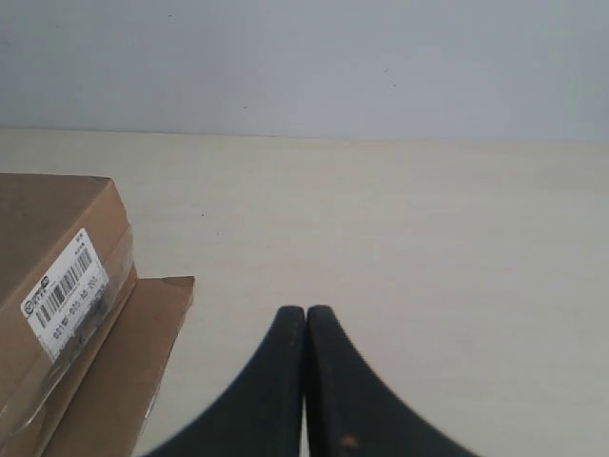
Compare the depth of pixel (237, 78) and pixel (388, 409); which is closer to the camera? pixel (388, 409)
Give the depth of pixel (190, 98) relative to the camera. (in centimetres) 69
Please report the distance between the lens and pixel (533, 137). (in centimetres) 70
Estimate depth: pixel (205, 277). (in centimetres) 43
Can you tell how far pixel (64, 427) is from the camera, in centimetres? 30
the depth at pixel (543, 357), in centimetres? 36
I need the actual distance from pixel (533, 137) to pixel (237, 78), not the on-screen one. (in centimetres) 44
